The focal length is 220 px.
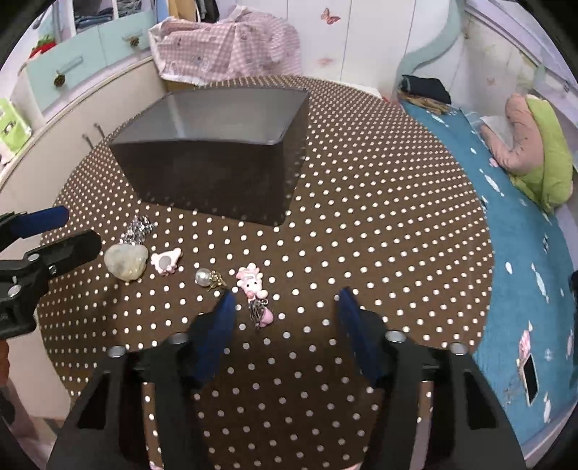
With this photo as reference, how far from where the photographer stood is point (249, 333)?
0.120 metres

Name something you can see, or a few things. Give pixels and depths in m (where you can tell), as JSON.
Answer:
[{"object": "pink figure clip", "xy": [253, 289], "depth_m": 0.128}, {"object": "glittery chain", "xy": [139, 228]}, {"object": "pearl earring", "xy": [204, 277], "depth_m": 0.130}, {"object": "pale glassy stone", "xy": [125, 261], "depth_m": 0.134}, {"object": "dotted tablecloth", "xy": [361, 217], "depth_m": 0.165}, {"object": "pink paw charm", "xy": [166, 262], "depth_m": 0.137}]

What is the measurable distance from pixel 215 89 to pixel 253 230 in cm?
13.8

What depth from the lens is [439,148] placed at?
0.233 metres

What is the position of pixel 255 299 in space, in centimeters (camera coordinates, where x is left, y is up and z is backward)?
(1.7, -3.4, -12.8)

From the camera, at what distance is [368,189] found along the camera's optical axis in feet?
0.597

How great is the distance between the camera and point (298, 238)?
15.6 cm

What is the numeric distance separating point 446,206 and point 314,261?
5.79 inches

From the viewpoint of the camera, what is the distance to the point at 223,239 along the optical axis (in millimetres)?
155

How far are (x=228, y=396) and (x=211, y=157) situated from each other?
136mm

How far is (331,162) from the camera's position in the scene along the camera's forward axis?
0.661 ft

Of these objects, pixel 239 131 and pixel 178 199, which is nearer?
pixel 239 131

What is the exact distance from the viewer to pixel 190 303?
0.129 meters

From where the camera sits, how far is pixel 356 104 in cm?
28.8

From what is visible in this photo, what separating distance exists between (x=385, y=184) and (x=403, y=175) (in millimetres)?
30

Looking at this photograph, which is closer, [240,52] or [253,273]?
[253,273]

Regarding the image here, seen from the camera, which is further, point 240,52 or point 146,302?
point 240,52

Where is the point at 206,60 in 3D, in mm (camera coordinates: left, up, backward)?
(331, 755, -667)
